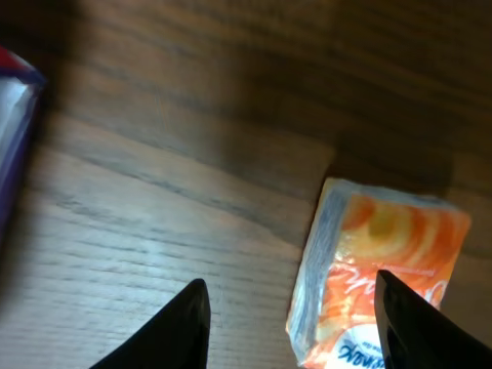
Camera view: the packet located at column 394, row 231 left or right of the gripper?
Hmm, right.
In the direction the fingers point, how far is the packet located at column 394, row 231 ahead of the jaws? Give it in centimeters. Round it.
3 cm.
